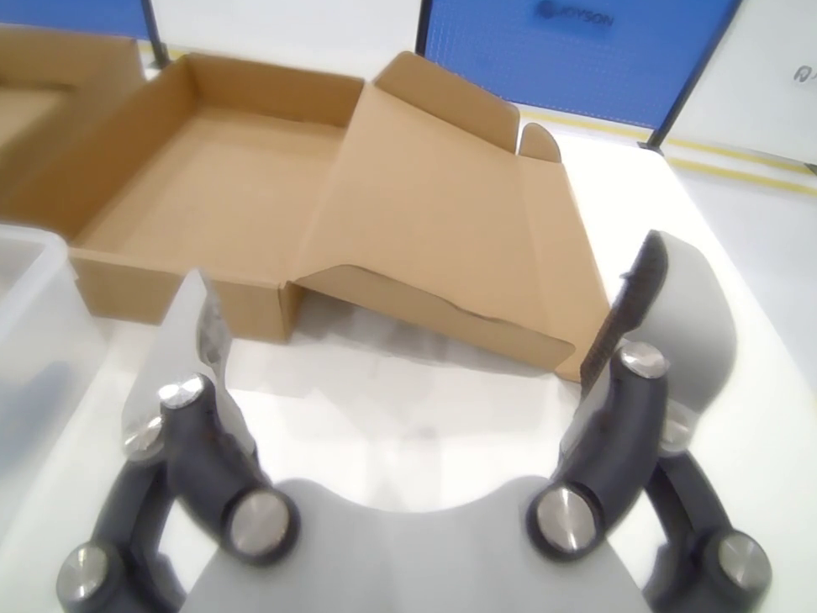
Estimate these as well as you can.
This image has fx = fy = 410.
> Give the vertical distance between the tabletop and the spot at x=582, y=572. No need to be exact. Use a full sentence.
Measured up from the tabletop, the spot at x=582, y=572 is at 21 centimeters.
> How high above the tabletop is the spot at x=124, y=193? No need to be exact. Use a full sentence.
Measured up from the tabletop, the spot at x=124, y=193 is at 0 centimeters.
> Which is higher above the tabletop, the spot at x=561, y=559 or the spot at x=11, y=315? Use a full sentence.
Of the spot at x=561, y=559 and the spot at x=11, y=315, the spot at x=561, y=559 is higher.
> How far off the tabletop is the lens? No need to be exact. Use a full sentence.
The camera is 27 centimeters above the tabletop.
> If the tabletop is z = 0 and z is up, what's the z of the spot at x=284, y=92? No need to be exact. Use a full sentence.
The spot at x=284, y=92 is 4 centimeters above the tabletop.
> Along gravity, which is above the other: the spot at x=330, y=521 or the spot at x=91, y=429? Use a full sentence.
Of the spot at x=330, y=521 and the spot at x=91, y=429, the spot at x=330, y=521 is higher.
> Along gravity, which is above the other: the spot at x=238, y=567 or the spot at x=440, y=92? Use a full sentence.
The one that's higher is the spot at x=238, y=567.
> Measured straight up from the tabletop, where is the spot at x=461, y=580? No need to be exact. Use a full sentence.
The spot at x=461, y=580 is 20 centimeters above the tabletop.
